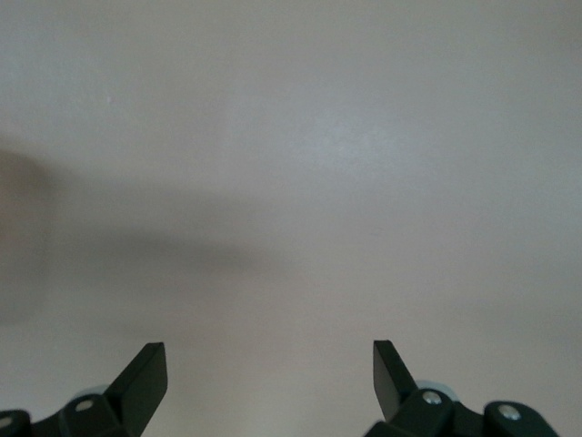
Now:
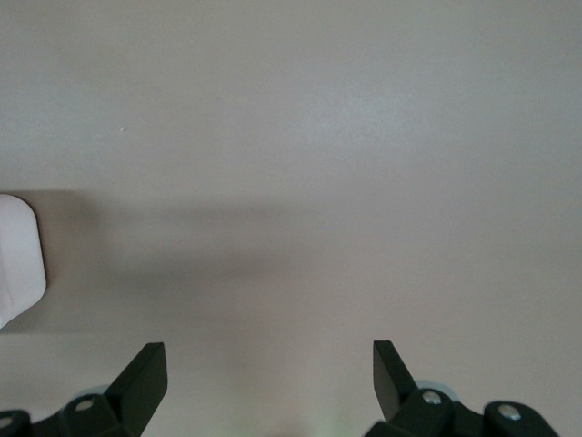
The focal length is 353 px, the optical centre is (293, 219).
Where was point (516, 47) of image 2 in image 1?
[549, 120]
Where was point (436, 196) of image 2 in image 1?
[438, 252]
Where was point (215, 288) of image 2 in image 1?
[177, 303]
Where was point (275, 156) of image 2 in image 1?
[278, 171]
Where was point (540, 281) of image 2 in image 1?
[521, 362]
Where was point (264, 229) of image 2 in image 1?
[247, 249]
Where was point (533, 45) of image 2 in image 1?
[566, 121]
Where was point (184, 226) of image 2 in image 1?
[156, 226]
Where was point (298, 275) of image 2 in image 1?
[274, 307]
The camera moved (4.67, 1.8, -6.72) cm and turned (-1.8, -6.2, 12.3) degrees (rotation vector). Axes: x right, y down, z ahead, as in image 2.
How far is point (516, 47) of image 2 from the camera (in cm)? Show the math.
Same point in image 1: (549, 120)
Lens distortion: small
With the camera's turn undone = (549, 120) rotated by (1.8, 6.2, -12.3) degrees = (584, 36)
Disparity in x = 584 - 516 = 68 px
Pixels from centre = 584 - 293 = 291 px
Depth = (focal length * move right - pixels from centre * move ahead) / disparity = (353 * 4.67 - 291 * (-6.72)) / 68 = (1648.51 - (-1955.52)) / 68 = 3604.03 / 68 = 53.0 cm
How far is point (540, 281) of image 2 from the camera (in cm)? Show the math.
Same point in image 1: (521, 362)
Lens distortion: small
With the camera's turn undone = (521, 362) rotated by (1.8, 6.2, -12.3) degrees = (603, 301)
Disparity in x = 603 - 540 = 63 px
Pixels from centre = 603 - 293 = 310 px
Depth = (focal length * move right - pixels from centre * move ahead) / disparity = (353 * 4.67 - 310 * (-6.72)) / 63 = (1648.51 - (-2083.2)) / 63 = 3731.71 / 63 = 59.2 cm
